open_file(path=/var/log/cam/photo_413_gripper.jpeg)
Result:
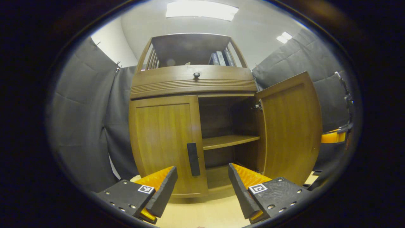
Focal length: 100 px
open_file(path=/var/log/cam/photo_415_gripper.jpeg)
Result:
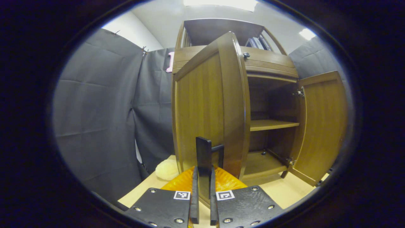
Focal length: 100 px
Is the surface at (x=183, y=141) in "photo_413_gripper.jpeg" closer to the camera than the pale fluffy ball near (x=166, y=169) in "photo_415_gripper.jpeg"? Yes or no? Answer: yes
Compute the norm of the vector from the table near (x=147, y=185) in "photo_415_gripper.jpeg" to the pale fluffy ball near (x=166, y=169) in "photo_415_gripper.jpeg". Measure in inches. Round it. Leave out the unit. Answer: 7
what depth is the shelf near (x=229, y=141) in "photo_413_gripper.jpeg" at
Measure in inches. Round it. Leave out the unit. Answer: 18
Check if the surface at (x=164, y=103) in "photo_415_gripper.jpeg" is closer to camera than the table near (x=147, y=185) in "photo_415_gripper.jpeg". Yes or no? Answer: no
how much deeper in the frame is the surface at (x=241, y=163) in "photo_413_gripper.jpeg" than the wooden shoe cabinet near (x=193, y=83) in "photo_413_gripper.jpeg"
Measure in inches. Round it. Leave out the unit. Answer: 9
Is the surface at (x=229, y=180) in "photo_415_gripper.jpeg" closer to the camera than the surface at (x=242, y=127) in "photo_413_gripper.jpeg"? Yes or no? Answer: yes
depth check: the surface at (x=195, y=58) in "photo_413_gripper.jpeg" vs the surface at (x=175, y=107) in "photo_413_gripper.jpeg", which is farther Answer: surface at (x=195, y=58) in "photo_413_gripper.jpeg"
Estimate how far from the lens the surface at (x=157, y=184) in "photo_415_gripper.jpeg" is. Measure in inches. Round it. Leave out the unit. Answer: 17
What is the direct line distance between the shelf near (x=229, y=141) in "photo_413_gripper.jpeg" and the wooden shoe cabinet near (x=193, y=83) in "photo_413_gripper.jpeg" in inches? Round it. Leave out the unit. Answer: 13
